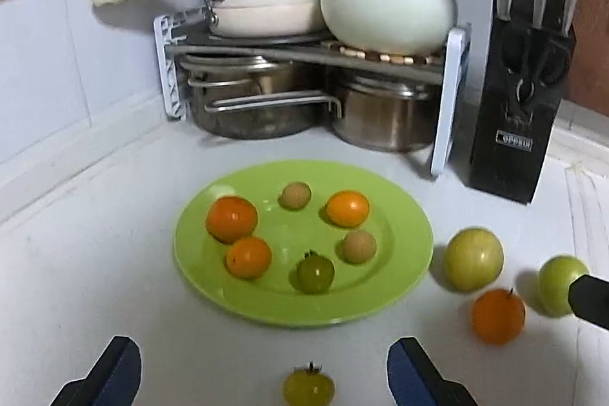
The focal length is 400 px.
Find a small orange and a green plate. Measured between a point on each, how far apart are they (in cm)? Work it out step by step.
Small orange: pixel (230, 221), depth ≈ 32.5 cm
Green plate: pixel (402, 232), depth ≈ 33.2 cm
Difference across the image ≈ 14.9 cm
Depth difference = 33.2 - 32.5 = 0.7 cm
Total distance = sqrt(difference across the image^2 + depth difference^2) = sqrt(14.9^2 + 0.7^2) = 14.9 cm
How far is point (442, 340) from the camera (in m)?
0.257
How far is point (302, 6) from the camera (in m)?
0.424
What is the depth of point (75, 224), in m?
0.390
